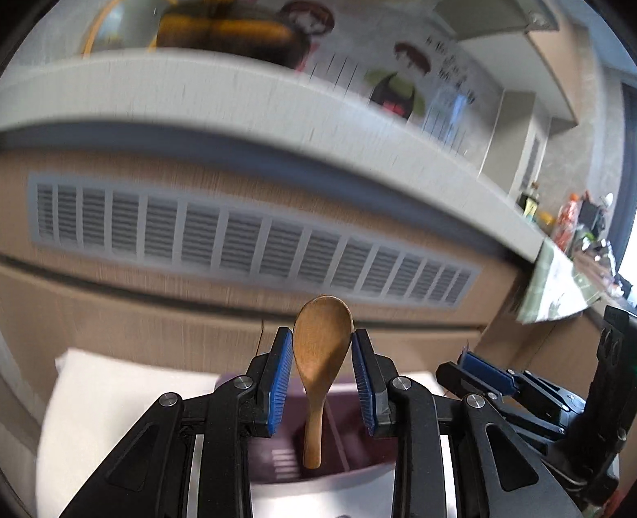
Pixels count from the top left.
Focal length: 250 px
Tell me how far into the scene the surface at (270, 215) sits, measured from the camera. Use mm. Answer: It's roughly 192mm from the lens.
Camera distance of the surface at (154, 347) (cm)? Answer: 21.4cm.
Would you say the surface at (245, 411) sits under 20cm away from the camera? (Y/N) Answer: Y.
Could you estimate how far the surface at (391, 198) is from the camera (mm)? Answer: The surface at (391, 198) sits about 217mm away.
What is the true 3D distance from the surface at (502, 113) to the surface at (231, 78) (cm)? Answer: Somewhere around 120.1cm.
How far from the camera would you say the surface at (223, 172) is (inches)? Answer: 6.6in from the camera.
